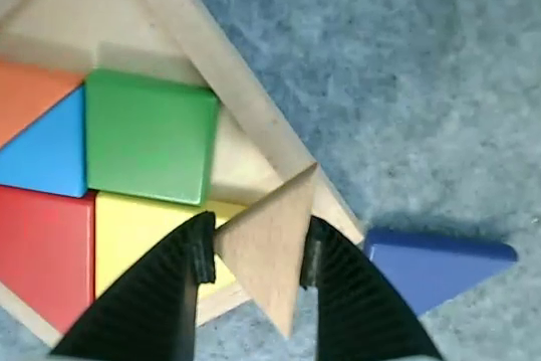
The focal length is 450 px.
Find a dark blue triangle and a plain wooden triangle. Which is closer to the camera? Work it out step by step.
Dark blue triangle: at (438, 264), depth ≈ 14.6 cm
Plain wooden triangle: at (271, 240), depth ≈ 11.0 cm
Comparison: 11.0 < 14.6
Answer: plain wooden triangle
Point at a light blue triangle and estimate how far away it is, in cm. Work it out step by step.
Pixel: (40, 157)
Opposite edges: (24, 130), (76, 196)
Size in pixels = √((76 - 24)² + (196 - 130)²) = 84 px
Physical size ≈ 2.4 cm
Distance from the camera = focal length × physical size / size in pixels = 450 × 2.4 / 84 = 12.9 cm
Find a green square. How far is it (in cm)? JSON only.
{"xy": [149, 136], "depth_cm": 12.8}
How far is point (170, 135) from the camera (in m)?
0.128
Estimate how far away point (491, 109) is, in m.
0.133
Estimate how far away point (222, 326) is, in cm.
17.1
